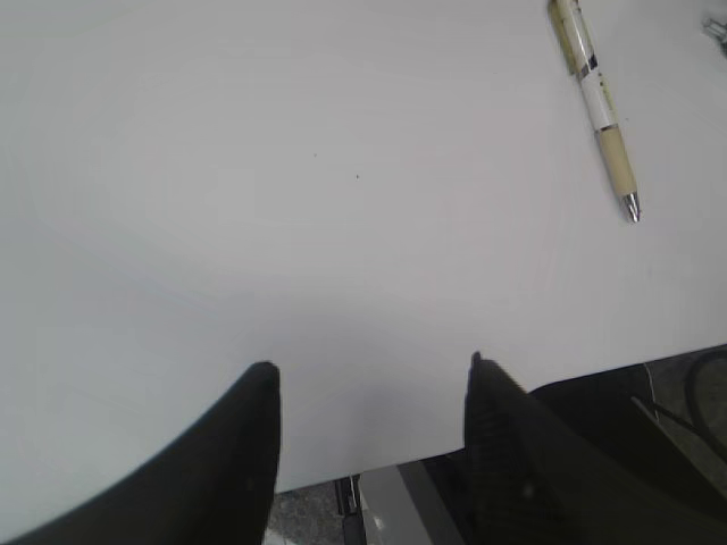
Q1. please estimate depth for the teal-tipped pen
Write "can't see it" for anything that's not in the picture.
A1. can't see it

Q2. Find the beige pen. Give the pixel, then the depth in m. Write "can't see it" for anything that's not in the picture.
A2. <598, 95>, 0.310 meters

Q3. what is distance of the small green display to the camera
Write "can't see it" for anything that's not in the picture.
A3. can't see it

